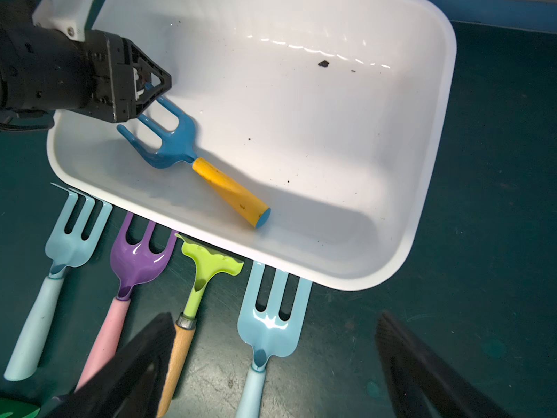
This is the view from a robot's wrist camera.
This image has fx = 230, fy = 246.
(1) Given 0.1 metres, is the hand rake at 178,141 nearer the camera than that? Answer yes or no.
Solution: no
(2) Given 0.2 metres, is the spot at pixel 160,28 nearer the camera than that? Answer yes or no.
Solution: no
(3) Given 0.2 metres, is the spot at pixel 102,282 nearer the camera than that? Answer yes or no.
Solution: no
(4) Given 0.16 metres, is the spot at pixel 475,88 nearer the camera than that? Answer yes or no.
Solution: no
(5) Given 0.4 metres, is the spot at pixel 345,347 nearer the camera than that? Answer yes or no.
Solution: yes
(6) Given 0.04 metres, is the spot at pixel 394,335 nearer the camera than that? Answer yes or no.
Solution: no
